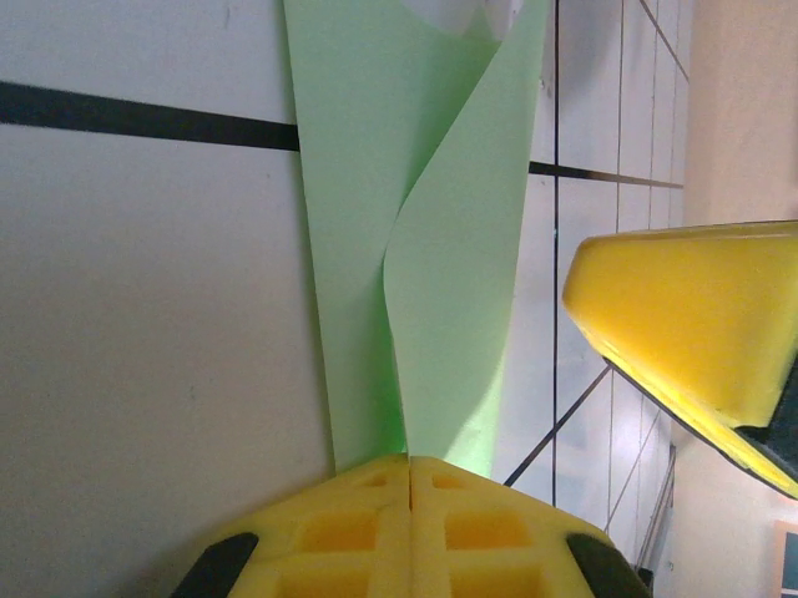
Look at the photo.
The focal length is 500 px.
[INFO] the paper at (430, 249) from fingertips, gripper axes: 1 centimetre right, 3 centimetres up and 3 centimetres forward
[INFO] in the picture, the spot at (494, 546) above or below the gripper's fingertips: below
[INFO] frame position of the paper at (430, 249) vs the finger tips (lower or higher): higher
